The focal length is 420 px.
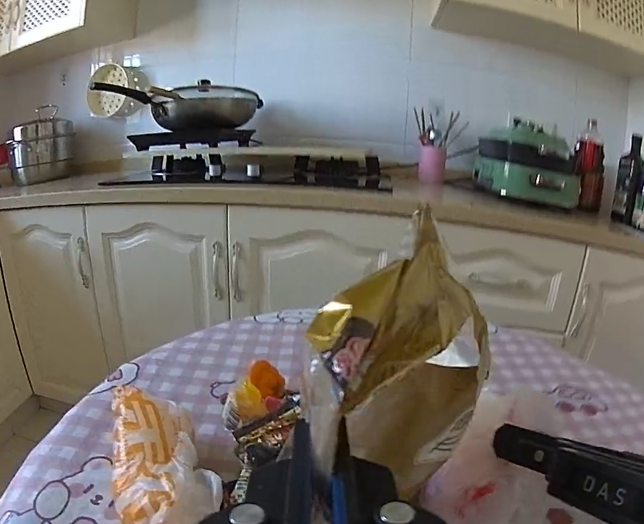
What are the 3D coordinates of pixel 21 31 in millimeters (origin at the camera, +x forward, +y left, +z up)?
(1110, 1096, 920)

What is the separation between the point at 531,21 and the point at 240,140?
0.935m

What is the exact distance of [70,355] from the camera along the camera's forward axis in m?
1.127

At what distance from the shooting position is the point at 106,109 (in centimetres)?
144.8

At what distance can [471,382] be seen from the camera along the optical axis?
13.3cm

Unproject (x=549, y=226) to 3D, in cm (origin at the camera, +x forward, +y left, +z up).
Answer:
(83.2, -49.7, 9.3)

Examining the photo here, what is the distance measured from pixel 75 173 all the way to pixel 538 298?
1696 mm

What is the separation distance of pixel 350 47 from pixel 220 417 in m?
1.337

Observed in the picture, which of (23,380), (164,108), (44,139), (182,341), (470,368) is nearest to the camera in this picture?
(470,368)

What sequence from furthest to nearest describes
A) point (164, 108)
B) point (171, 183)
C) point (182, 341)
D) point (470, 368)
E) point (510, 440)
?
point (164, 108)
point (171, 183)
point (182, 341)
point (510, 440)
point (470, 368)

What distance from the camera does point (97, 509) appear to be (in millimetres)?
192

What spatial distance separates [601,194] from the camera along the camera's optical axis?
110.4 cm

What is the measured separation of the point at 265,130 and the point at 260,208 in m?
0.618

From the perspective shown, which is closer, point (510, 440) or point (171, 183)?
point (510, 440)

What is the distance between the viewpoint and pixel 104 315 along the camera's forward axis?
1062mm

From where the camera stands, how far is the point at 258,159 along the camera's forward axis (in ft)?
3.834

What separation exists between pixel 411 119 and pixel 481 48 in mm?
366

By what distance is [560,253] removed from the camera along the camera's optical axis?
844 mm

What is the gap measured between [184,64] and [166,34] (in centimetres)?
16.3

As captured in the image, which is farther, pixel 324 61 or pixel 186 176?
pixel 324 61

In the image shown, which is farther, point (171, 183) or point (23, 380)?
point (23, 380)

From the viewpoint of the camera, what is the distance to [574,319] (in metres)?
0.877

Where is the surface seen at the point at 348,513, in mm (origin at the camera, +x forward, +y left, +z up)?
(75, -6, -51)
